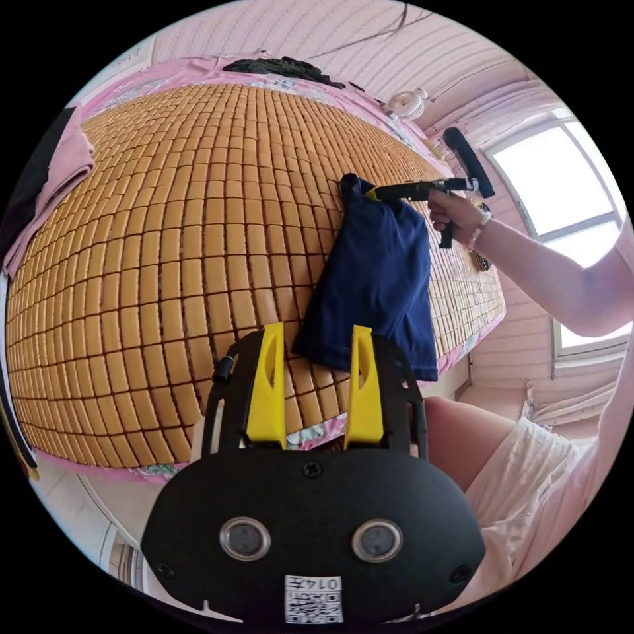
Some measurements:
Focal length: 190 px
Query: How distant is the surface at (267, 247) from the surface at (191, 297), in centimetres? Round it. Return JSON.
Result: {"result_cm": 11}
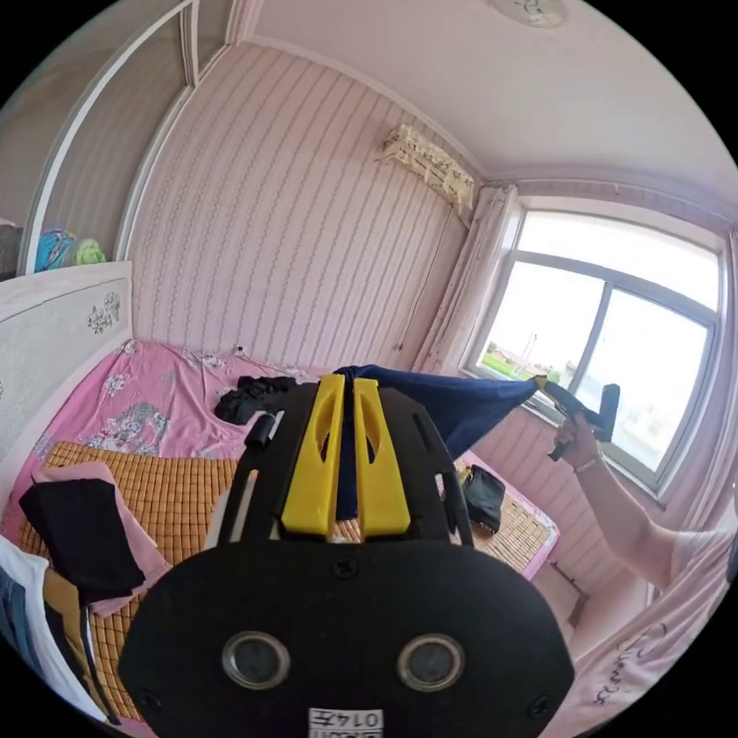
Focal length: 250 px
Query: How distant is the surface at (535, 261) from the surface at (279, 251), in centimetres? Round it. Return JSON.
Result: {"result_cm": 244}
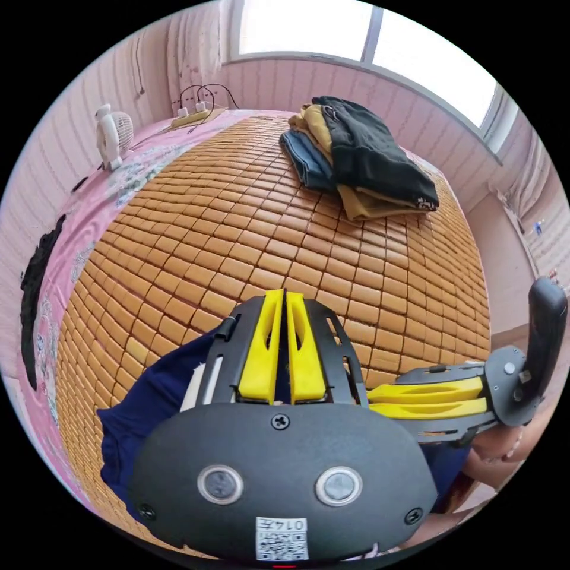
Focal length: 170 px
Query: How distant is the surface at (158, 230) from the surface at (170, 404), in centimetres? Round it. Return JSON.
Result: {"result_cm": 26}
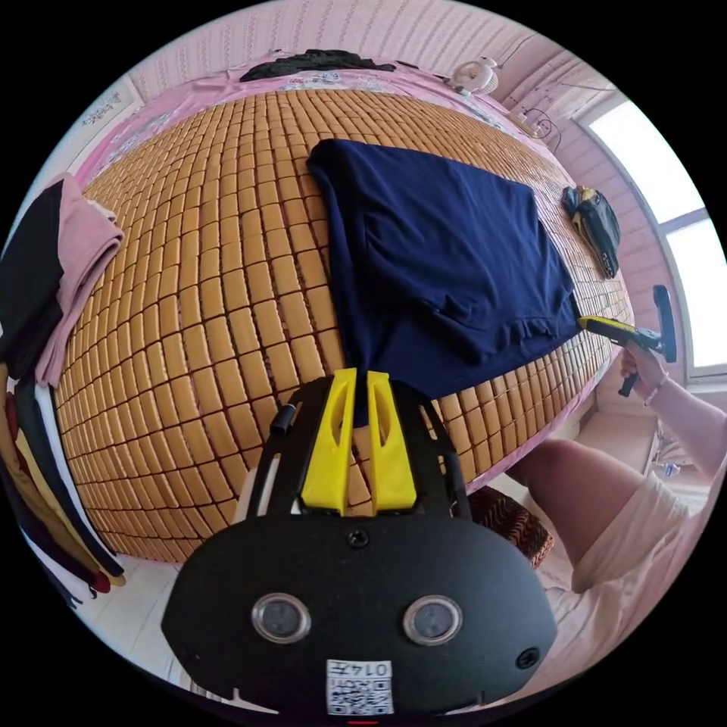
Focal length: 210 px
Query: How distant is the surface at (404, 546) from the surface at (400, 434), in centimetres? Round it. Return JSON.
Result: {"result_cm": 4}
